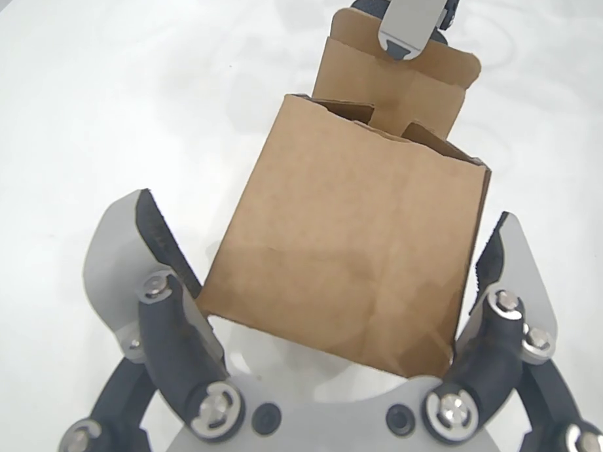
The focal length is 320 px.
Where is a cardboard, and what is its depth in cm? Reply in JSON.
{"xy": [346, 250], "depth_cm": 10.1}
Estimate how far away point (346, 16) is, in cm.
14.7
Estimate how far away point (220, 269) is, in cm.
9.7
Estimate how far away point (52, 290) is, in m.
0.150
